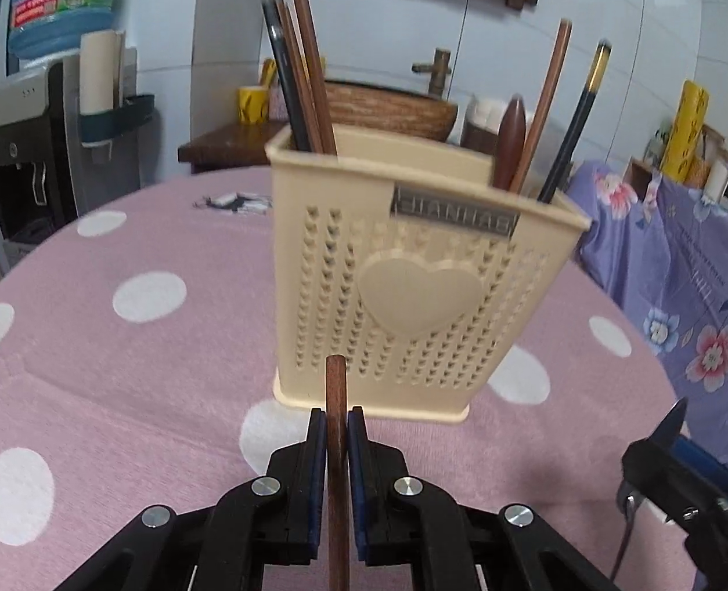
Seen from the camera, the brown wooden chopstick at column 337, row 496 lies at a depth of 10.6 centimeters.
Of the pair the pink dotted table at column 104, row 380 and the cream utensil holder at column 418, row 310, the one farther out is the pink dotted table.
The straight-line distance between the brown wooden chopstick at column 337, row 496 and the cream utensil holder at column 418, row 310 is 9.0 centimeters.
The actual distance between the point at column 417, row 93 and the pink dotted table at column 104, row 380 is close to 95.0 centimeters.
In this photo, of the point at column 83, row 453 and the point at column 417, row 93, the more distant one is the point at column 417, row 93.
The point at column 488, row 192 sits 12.6 centimeters from the camera.
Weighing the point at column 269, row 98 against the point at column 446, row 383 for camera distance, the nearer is the point at column 446, row 383.
